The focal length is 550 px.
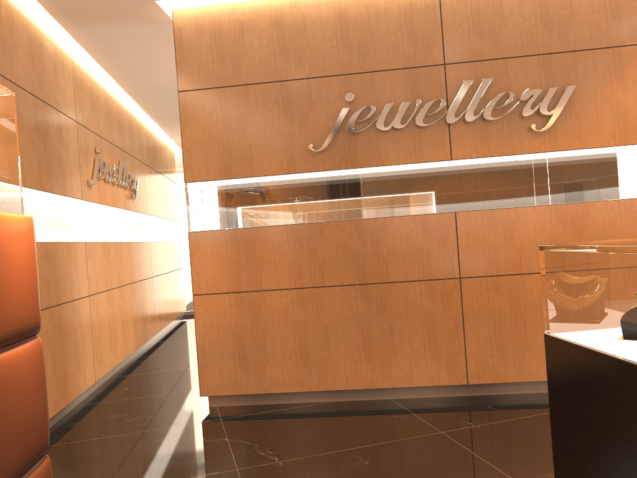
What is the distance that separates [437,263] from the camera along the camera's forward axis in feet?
14.1

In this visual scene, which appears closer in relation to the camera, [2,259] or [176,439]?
[2,259]

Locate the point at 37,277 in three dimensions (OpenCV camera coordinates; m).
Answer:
(-1.14, 0.15, 2.23)

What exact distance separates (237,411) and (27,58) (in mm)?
3185

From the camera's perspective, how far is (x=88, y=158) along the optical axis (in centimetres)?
554

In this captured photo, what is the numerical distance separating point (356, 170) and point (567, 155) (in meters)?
1.61

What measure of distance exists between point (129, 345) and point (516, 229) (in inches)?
181

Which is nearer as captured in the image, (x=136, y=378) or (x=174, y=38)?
(x=174, y=38)

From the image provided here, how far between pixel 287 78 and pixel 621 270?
10.5ft

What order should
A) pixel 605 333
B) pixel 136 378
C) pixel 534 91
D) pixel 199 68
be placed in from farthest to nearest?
1. pixel 136 378
2. pixel 199 68
3. pixel 534 91
4. pixel 605 333

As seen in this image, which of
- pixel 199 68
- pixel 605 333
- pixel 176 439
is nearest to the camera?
pixel 605 333

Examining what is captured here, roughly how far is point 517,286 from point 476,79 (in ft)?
5.33

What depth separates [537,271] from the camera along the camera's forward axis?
4.23 meters

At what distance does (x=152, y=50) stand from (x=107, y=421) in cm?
351

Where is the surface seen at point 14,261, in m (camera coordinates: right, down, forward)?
(-1.12, 0.08, 2.03)

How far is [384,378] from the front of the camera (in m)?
4.35

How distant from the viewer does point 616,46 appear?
13.7 feet

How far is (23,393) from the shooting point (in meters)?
2.02

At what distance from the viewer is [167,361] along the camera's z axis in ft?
21.5

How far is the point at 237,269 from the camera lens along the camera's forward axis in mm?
4466

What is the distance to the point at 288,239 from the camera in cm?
442

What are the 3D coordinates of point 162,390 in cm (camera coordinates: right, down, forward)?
(-147, 143, 519)
